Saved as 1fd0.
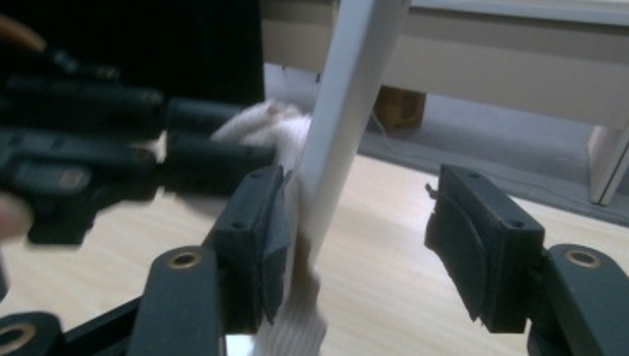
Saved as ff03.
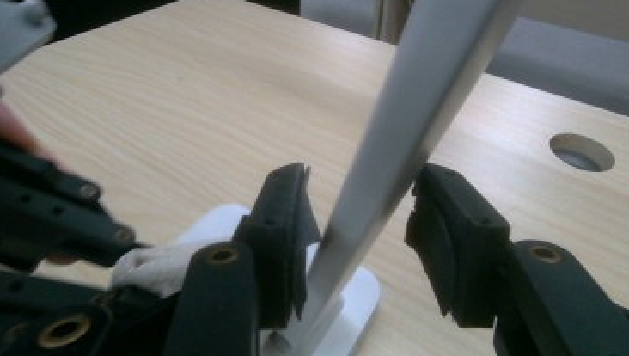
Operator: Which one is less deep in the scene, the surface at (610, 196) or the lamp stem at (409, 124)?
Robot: lamp stem at (409, 124)
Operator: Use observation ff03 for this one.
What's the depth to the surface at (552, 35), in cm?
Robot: 198.1
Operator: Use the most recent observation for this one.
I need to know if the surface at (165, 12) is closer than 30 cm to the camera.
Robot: Nope.
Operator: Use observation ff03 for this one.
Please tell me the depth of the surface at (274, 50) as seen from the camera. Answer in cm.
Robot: 43.5
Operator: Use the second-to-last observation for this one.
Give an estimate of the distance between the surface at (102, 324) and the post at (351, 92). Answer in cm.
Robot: 7.8
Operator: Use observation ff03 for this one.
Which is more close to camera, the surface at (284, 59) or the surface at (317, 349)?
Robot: surface at (317, 349)
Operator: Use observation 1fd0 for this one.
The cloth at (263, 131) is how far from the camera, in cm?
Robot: 14.8
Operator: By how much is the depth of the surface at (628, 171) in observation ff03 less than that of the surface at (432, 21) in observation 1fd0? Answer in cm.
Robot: 116.3
